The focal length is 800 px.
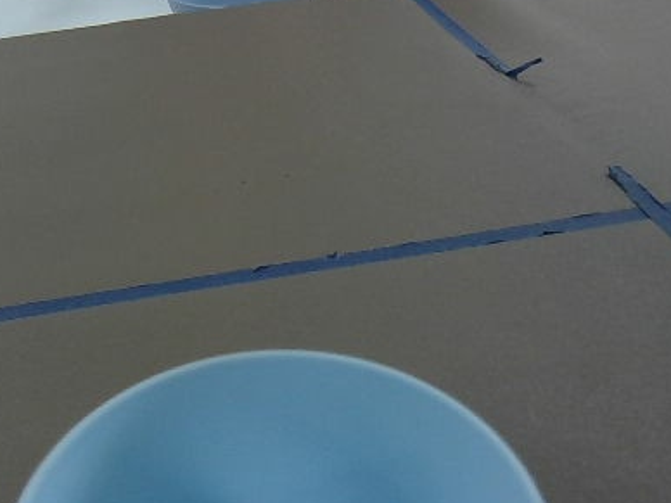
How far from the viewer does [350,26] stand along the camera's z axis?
0.59 meters

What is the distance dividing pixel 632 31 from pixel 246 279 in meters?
0.34

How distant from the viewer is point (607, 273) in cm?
30.8

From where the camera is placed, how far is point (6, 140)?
1.495 ft

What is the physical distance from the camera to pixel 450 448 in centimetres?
13.9

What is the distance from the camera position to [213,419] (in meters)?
0.14

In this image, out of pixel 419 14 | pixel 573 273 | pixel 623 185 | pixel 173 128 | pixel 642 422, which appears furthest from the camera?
pixel 419 14

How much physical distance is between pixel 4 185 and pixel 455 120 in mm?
239

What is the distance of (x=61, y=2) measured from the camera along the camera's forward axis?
1.13 meters

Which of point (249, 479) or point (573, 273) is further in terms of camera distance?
point (573, 273)

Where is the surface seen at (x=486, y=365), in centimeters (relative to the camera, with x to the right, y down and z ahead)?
(5.0, 3.8, 26.8)

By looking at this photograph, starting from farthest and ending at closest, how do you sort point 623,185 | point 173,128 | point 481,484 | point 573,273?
point 173,128, point 623,185, point 573,273, point 481,484

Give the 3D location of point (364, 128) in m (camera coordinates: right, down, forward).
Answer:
(0.015, -0.065, 0.434)

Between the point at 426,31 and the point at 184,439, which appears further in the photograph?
the point at 426,31

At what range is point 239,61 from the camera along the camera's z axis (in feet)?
1.77

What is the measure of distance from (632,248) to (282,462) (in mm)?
215

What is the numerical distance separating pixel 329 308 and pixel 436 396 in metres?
0.16

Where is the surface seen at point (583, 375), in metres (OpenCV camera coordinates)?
(0.079, 0.040, 0.262)

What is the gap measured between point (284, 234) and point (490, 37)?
26.6 cm

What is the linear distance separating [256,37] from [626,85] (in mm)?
256

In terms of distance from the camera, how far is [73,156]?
1.412 feet

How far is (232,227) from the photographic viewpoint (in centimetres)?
35.6

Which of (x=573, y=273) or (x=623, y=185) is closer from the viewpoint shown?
(x=573, y=273)
